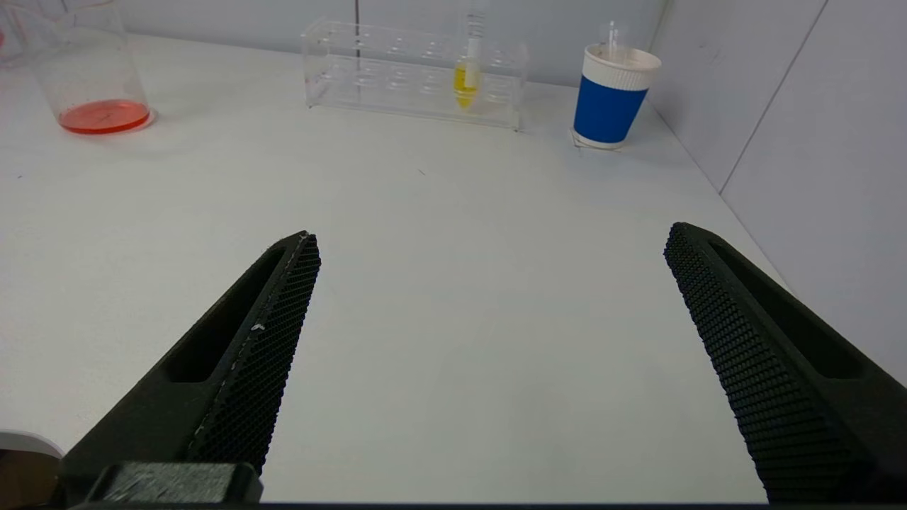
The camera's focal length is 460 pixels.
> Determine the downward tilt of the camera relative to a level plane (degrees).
~39 deg
